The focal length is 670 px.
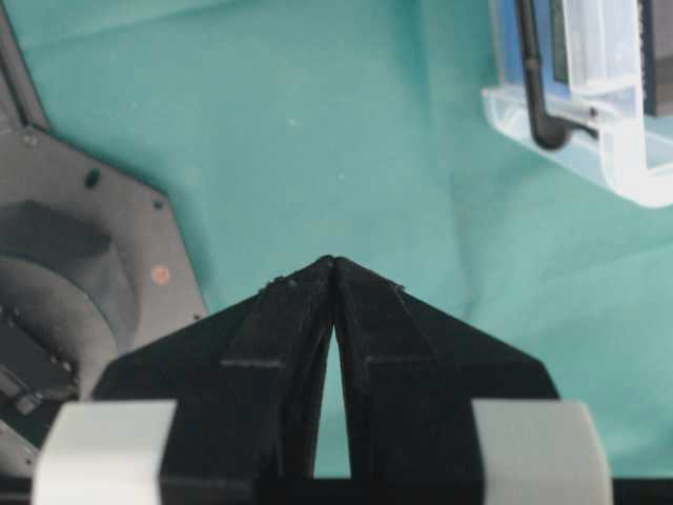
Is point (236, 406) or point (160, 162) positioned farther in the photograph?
point (160, 162)

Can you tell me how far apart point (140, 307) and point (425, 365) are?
373 millimetres

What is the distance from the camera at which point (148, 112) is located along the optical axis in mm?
396

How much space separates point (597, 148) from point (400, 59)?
0.472 ft

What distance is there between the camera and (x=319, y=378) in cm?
14.3

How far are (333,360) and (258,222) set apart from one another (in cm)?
11.9

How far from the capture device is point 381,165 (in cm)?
43.4

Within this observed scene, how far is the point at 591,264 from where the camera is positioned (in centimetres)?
49.4

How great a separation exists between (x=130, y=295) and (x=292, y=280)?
321mm

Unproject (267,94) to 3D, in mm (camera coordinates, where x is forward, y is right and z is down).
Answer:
(405, -35, -93)

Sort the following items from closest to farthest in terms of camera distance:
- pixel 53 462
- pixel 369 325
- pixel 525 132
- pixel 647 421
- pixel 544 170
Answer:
pixel 53 462 < pixel 369 325 < pixel 525 132 < pixel 544 170 < pixel 647 421

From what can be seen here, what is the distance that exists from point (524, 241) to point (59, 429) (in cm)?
43.3

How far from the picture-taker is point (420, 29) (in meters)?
0.408

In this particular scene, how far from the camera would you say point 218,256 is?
43.6cm

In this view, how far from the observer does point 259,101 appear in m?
0.405

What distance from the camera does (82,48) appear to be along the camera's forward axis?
1.241 ft

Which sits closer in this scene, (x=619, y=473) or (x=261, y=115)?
(x=261, y=115)

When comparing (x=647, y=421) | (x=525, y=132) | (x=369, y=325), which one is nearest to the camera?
(x=369, y=325)

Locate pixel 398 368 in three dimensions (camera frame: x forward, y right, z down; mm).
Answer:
(93, 10, 17)

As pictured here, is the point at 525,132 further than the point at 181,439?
Yes

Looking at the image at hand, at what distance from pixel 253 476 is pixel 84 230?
1.193ft

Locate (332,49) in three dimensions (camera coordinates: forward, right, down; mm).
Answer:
(402, 4, -119)

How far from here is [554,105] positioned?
0.345 meters
